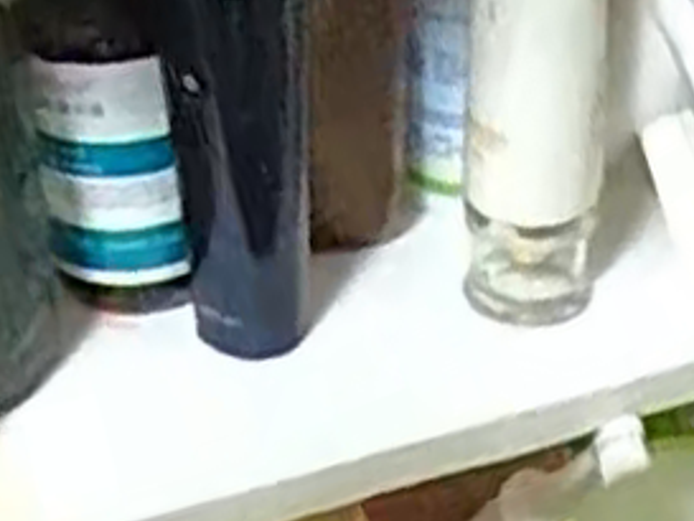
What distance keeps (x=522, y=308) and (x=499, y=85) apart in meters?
0.078

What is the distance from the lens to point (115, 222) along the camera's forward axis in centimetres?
45.7

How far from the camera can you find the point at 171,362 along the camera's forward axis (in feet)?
1.543

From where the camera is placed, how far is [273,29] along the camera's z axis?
424 millimetres

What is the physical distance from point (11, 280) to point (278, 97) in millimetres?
89

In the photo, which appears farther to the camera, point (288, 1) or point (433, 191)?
point (433, 191)

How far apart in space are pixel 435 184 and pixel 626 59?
0.237 ft

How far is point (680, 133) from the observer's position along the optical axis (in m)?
0.490

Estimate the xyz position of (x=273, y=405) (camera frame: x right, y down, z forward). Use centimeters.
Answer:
(-2.1, 4.1, 46.1)

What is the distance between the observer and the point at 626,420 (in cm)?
46.3

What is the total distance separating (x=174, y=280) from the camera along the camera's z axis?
472 millimetres

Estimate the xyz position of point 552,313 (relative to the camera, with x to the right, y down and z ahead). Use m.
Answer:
(0.060, 0.016, 0.483)

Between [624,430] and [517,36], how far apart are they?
0.379ft

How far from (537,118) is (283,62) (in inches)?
2.76

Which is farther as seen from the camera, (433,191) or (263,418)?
(433,191)

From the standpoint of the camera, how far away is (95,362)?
47.0 cm

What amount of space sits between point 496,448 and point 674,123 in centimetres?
11.3

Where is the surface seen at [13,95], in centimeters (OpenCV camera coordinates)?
(-9.0, -4.4, 44.2)

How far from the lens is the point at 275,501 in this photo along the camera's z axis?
428mm

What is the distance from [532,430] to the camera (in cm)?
45.3
